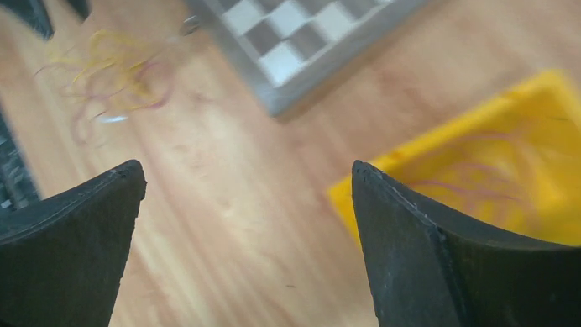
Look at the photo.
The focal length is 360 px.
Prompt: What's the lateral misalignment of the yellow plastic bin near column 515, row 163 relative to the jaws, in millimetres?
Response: Taken left-right from the claw, the yellow plastic bin near column 515, row 163 is located 225 millimetres to the right.

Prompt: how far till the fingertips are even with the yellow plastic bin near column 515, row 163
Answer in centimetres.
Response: The approach depth from the fingertips to the yellow plastic bin near column 515, row 163 is about 9.1 centimetres.

